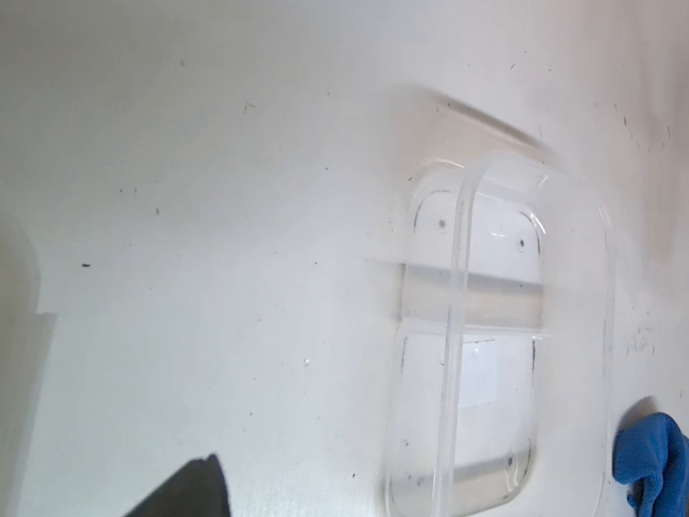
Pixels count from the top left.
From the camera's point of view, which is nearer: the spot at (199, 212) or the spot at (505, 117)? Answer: I'd say the spot at (199, 212).
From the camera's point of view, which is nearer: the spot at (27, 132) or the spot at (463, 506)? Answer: I'd say the spot at (27, 132).
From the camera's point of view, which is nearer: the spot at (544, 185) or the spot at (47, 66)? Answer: I'd say the spot at (47, 66).
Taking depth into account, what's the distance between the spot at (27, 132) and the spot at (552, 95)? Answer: About 31.2 cm apart.
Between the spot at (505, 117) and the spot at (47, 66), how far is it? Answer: 24.2 cm or so.
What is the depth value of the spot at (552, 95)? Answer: Depth: 33.4 cm.
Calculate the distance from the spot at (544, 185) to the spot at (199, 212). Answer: My estimate is 23.4 cm.
